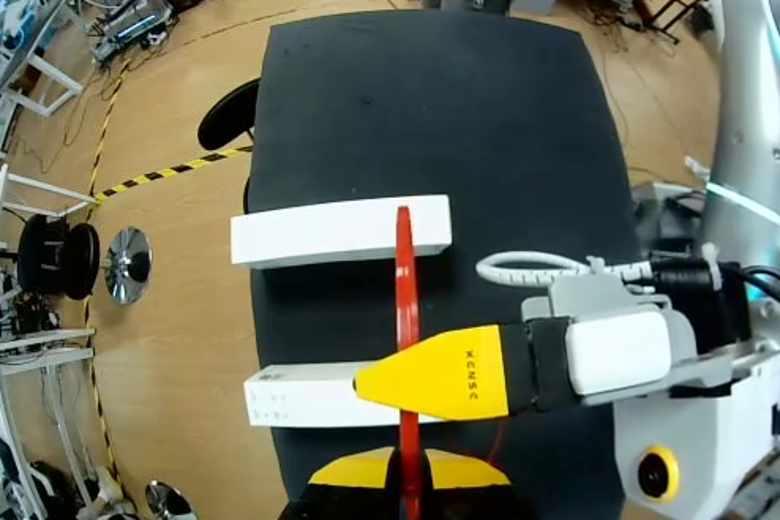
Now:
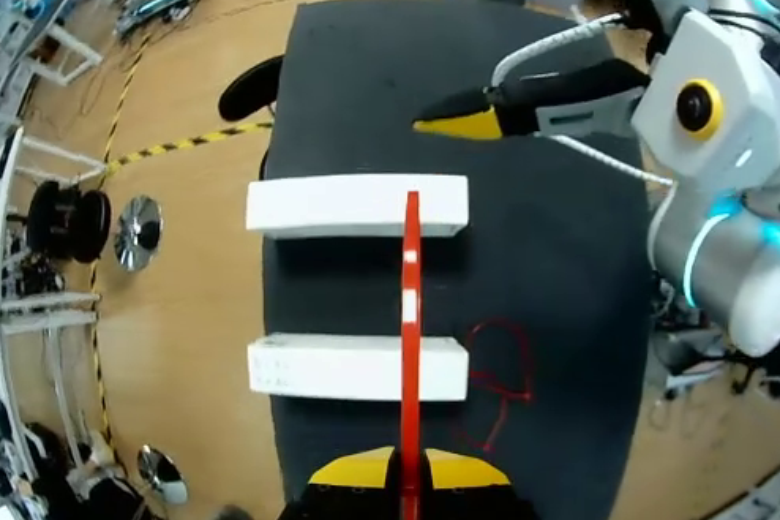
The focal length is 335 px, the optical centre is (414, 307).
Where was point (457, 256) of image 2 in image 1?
[444, 274]
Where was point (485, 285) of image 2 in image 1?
[475, 302]
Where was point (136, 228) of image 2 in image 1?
[126, 260]
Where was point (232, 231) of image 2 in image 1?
[221, 260]
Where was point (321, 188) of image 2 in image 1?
[303, 219]
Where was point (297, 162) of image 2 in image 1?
[279, 191]
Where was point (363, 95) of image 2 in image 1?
[340, 118]
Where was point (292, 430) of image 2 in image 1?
[295, 458]
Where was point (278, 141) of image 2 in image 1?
[258, 170]
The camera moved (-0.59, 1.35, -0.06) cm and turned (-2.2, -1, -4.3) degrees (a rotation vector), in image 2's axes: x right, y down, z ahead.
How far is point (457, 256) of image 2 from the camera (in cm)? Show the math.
Match in image 1: (444, 274)
Lens distortion: small
Without the rotation = (444, 274) rotated by (2.2, 1, 4.3) degrees = (453, 263)
Shift in y = 263 − 256 = 7 px, too small to triangulate
Estimated depth ≈ 50.4 cm
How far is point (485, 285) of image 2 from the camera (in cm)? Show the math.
Match in image 1: (475, 302)
Lens distortion: small
Without the rotation = (475, 302) rotated by (2.2, 1, 4.3) degrees = (482, 294)
Shift in y = 294 − 285 = 9 px, too small to triangulate
Estimated depth ≈ 50.9 cm
